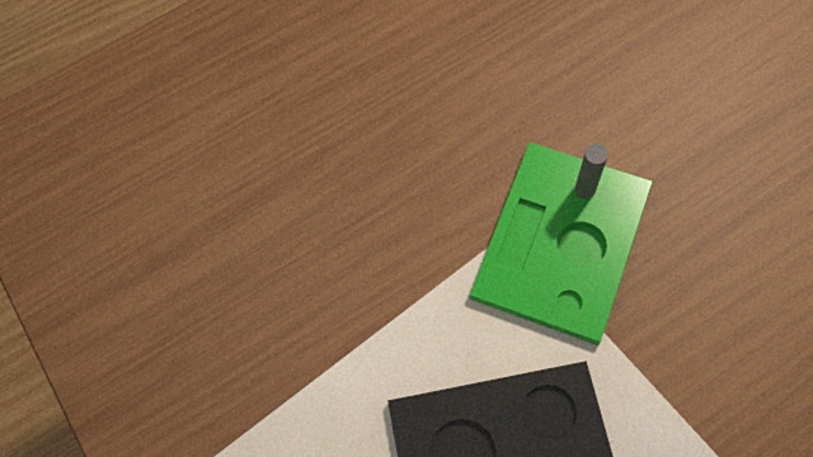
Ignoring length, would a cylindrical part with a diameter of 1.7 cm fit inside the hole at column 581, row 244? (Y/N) Y.
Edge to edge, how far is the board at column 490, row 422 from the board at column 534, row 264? About 1.5 cm.
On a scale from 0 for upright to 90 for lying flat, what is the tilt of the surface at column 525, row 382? About 89°.
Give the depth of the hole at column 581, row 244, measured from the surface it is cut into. About 0.7 cm.
